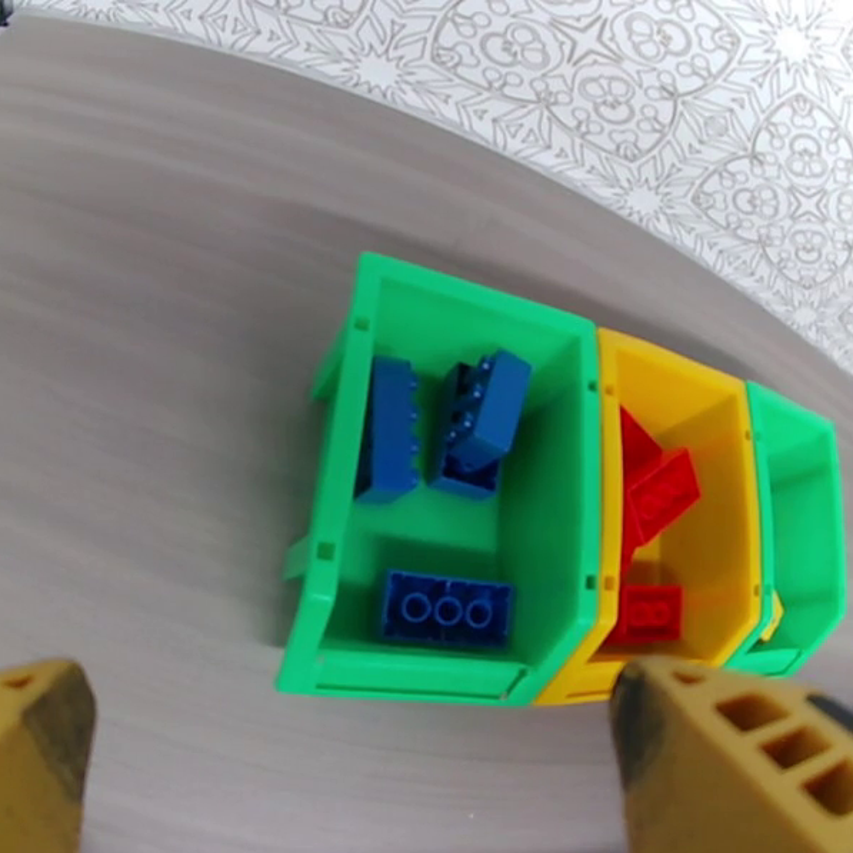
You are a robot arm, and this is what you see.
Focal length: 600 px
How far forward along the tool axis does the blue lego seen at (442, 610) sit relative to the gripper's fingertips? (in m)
Still 0.138 m.

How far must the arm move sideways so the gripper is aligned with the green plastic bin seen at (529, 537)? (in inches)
My estimate is 3.5 in right.

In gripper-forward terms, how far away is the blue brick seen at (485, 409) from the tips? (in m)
I'd say 0.176 m.

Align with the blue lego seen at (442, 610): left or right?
Hmm, right.

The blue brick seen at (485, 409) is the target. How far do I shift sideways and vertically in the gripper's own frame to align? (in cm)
Move the gripper 6.4 cm right and 3.3 cm down.

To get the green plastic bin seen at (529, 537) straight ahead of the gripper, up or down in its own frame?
Shift down.

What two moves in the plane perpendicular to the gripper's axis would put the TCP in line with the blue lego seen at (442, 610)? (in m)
The in-plane displacement from the gripper axis to the blue lego seen at (442, 610) amounts to 0.047 m right and 0.120 m down.

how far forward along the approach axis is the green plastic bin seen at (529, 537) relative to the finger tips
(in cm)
Estimated 15.7 cm.

